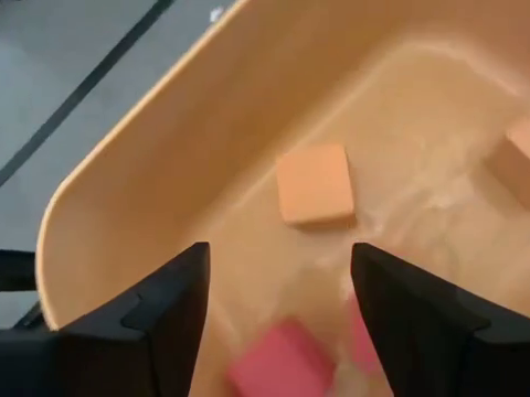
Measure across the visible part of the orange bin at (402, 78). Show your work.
True size: about 17.8 cm
Edge pixels: (53, 197), (512, 197)
Size in the image = 512 - 53 = 459 px
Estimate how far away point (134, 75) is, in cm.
134.0
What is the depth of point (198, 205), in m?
0.17
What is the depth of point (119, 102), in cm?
134.4
